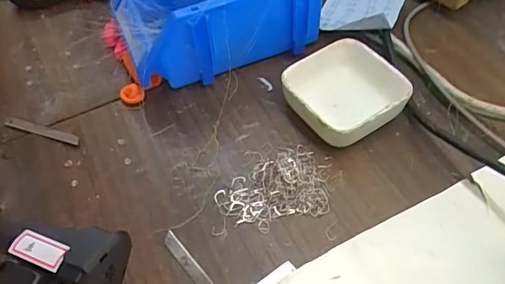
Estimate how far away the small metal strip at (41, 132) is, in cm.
38.9
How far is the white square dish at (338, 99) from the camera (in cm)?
37.6
